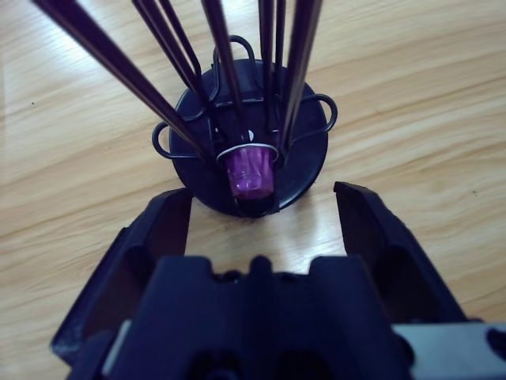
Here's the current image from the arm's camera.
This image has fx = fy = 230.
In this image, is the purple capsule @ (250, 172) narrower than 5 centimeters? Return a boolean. true
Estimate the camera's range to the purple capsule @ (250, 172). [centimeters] 12.9
